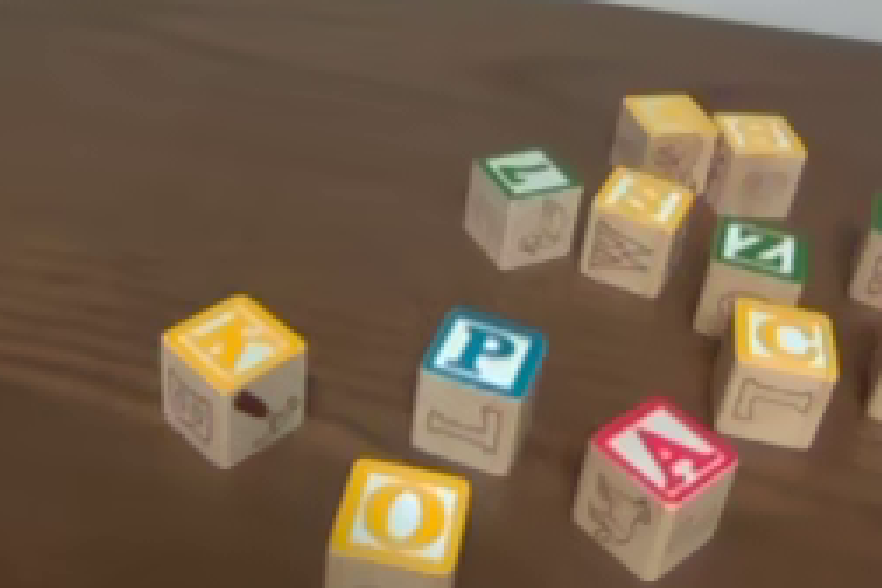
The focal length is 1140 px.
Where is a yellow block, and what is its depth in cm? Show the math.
Position in the image: (229, 379)
Edge pixels: (166, 415), (305, 340)
Span in pixels = √((305 − 166)² + (415 − 340)²) = 158 px
Physical span ≈ 4.6 cm
Depth = focal length × physical span / span in pixels = 1140 × 4.6 / 158 = 33.2 cm
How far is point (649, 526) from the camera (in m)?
0.288
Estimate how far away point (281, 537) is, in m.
0.298
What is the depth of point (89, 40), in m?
0.530
